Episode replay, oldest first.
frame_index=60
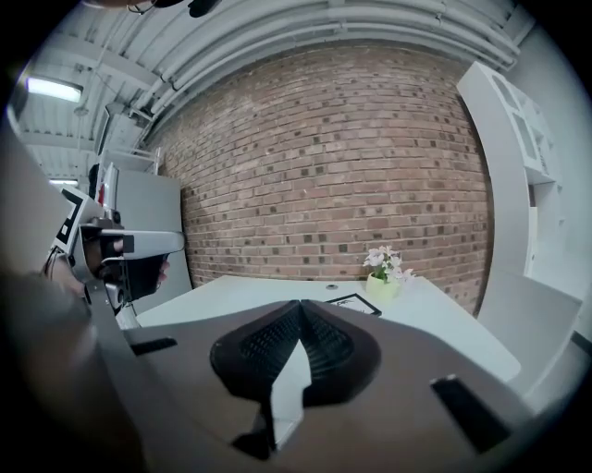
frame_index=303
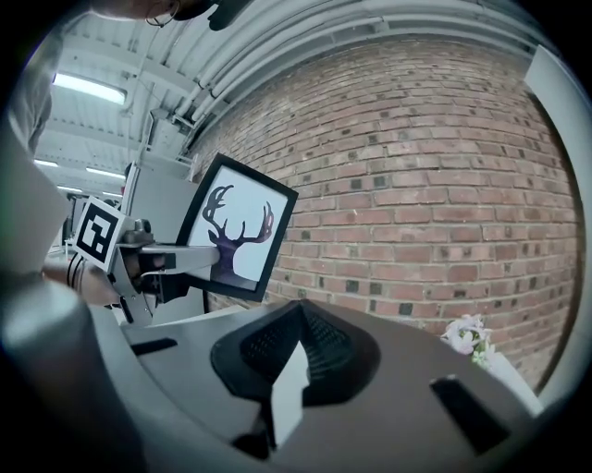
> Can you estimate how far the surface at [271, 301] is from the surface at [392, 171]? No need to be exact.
Around 0.71 metres
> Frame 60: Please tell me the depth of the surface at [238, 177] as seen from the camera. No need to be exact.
Around 0.80 metres
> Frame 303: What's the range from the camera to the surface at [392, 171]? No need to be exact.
Around 0.39 metres
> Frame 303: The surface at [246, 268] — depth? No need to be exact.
Around 0.20 metres
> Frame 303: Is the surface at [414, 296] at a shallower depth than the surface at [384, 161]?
Yes
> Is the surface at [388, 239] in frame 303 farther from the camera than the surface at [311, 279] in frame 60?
No
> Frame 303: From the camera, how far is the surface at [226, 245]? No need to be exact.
Around 0.19 metres
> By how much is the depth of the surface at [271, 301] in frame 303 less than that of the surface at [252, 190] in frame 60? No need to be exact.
0.18 metres
